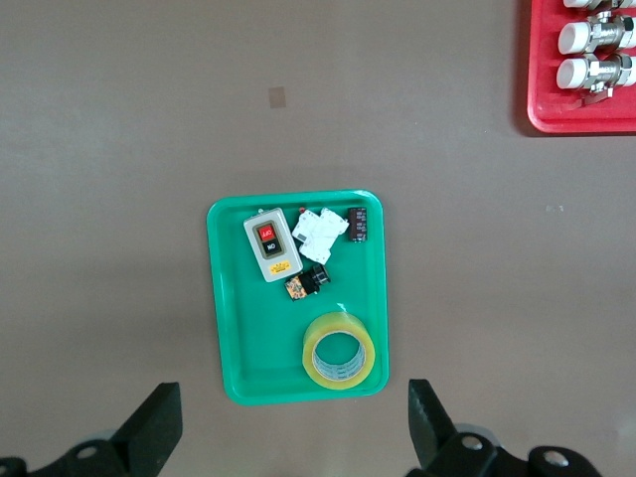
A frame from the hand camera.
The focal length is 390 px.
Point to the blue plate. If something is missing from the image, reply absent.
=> absent
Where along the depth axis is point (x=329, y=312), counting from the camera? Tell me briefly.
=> 62.7 cm or so.
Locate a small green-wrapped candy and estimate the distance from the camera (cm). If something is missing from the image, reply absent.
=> absent
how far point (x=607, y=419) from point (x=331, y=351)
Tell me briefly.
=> They're about 52.0 cm apart.
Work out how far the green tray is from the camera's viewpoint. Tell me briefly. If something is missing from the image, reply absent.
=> I'd estimate 62.6 cm.
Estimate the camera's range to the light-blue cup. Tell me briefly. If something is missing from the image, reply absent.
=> absent
